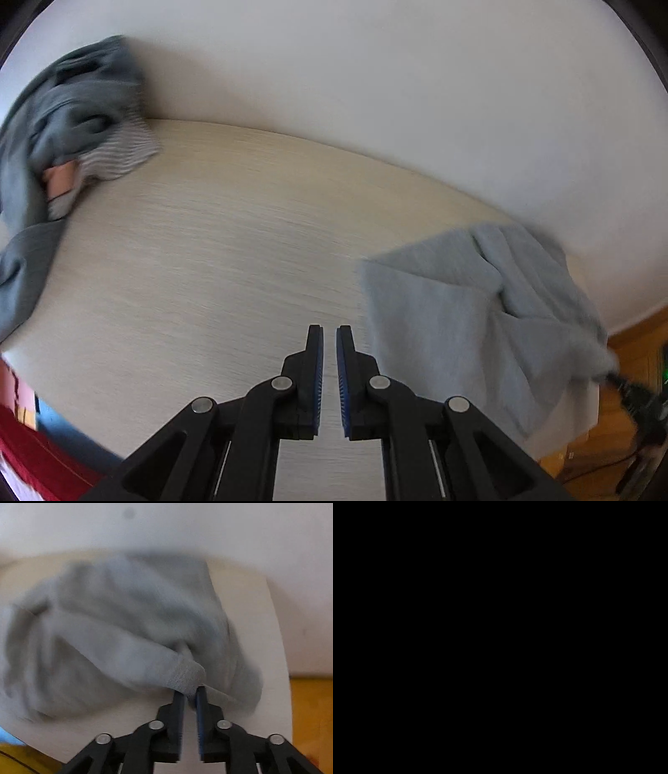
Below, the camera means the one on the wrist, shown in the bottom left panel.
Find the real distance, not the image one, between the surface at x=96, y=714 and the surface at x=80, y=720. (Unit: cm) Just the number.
2.3
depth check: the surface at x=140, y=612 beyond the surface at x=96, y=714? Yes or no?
yes
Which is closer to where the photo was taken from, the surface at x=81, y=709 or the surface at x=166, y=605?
surface at x=81, y=709
